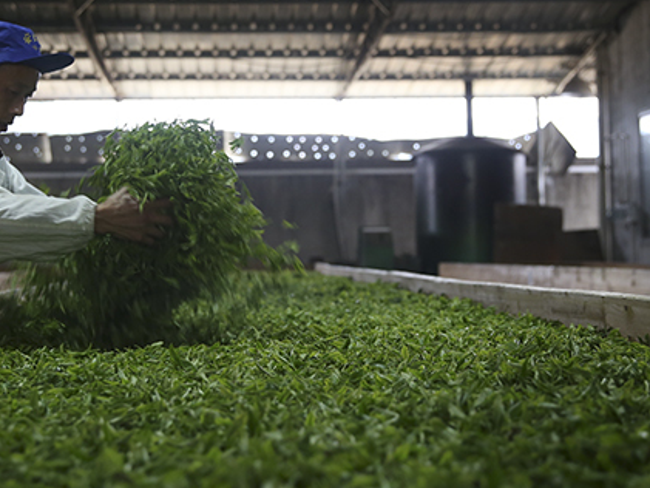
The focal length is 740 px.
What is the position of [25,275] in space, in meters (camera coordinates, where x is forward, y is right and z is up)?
(2.70, -1.14, -0.12)

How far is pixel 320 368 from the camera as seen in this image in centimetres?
201

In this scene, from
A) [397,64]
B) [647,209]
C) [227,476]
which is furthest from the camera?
[397,64]

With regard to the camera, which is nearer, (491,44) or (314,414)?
(314,414)

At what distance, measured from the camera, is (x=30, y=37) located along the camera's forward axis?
2422 millimetres

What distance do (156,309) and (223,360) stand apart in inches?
19.9

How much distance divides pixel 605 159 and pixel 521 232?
3384 mm

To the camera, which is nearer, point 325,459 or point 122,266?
point 325,459

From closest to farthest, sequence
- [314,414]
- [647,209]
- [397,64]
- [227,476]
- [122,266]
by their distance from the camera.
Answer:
[227,476] < [314,414] < [122,266] < [647,209] < [397,64]

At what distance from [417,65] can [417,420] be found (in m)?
12.6

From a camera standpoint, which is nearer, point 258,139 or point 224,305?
point 224,305

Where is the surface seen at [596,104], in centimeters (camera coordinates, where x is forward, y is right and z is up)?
(1381, 480, 249)

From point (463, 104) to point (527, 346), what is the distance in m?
12.9

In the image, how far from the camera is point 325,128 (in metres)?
14.7

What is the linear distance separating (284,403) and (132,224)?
951 mm

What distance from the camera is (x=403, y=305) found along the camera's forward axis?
3.83m

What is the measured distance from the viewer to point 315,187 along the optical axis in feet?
45.2

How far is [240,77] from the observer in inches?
530

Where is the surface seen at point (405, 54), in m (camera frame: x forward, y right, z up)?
(12.88, 1.34, 3.24)

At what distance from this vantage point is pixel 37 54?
241 centimetres

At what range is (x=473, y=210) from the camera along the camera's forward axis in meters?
10.3

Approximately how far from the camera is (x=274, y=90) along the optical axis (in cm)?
1392

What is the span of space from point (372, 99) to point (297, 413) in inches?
535
